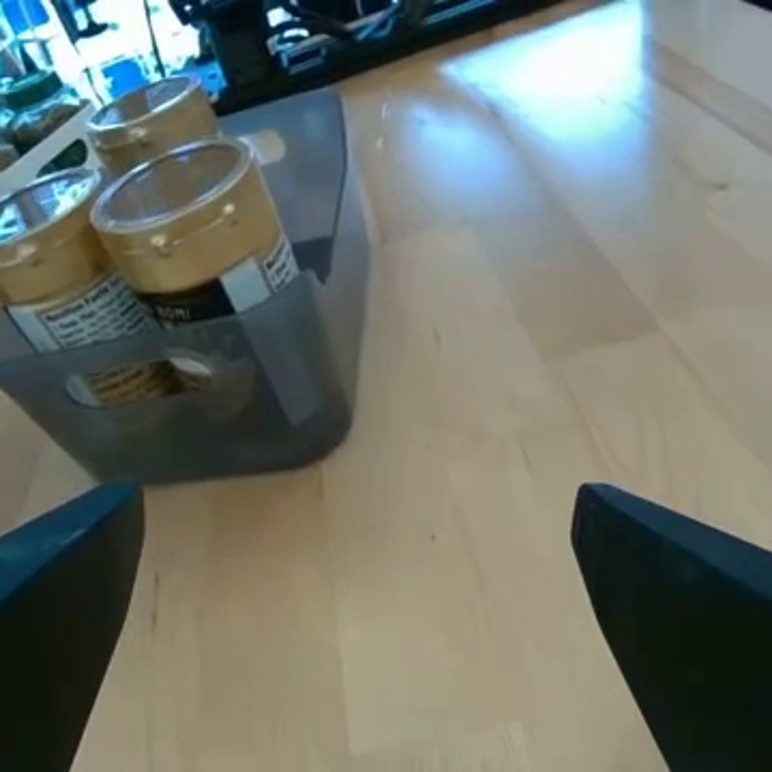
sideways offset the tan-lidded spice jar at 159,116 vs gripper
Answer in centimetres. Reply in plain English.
For the fingers to line up with the tan-lidded spice jar at 159,116, the hand should shift 7cm to the left.
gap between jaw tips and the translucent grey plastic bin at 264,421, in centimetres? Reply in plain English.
The translucent grey plastic bin at 264,421 sits 15cm from the gripper's fingertips.
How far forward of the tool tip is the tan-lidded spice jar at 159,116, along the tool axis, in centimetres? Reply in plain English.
In the pointing direction, the distance still to close between the jaws and the tan-lidded spice jar at 159,116 is 22cm.
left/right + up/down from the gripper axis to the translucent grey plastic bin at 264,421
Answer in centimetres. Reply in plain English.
The alignment correction needed for the translucent grey plastic bin at 264,421 in gripper coordinates is 2cm to the left and 4cm down.
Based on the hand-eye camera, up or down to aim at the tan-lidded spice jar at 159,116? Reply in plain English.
For pointing at the tan-lidded spice jar at 159,116, the required shift in the wrist image is up.
